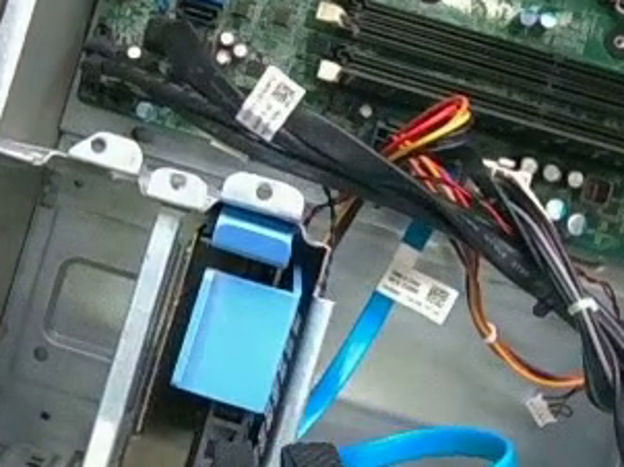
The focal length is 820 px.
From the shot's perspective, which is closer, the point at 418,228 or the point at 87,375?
the point at 418,228

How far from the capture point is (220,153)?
321mm

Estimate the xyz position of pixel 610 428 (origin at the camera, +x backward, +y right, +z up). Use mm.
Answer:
(-346, 117, -77)

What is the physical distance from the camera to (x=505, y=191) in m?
0.284

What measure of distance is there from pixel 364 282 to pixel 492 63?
9.7 centimetres

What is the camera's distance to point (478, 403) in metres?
0.342

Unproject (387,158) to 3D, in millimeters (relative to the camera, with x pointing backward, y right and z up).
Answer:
(-258, 23, 24)

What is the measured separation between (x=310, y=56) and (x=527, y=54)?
0.263 feet

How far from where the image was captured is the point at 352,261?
1.088ft

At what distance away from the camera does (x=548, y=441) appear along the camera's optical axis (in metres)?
0.345

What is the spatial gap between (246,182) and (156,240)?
0.077ft

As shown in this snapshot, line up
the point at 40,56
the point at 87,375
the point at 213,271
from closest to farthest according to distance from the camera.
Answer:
the point at 213,271
the point at 40,56
the point at 87,375

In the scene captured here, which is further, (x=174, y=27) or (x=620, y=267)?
(x=620, y=267)

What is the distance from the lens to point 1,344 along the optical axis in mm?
319

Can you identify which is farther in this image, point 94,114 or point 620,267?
point 620,267

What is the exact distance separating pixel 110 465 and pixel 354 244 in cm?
17.1

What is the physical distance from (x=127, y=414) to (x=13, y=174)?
4.83 inches

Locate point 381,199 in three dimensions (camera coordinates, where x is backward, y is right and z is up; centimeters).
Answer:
(-25.4, 2.1, 1.1)

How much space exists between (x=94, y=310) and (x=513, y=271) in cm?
16.0

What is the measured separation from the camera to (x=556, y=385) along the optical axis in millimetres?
318

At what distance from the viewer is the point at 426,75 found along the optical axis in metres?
0.308

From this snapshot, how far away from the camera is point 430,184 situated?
27.1 centimetres

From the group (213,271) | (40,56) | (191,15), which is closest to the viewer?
(213,271)
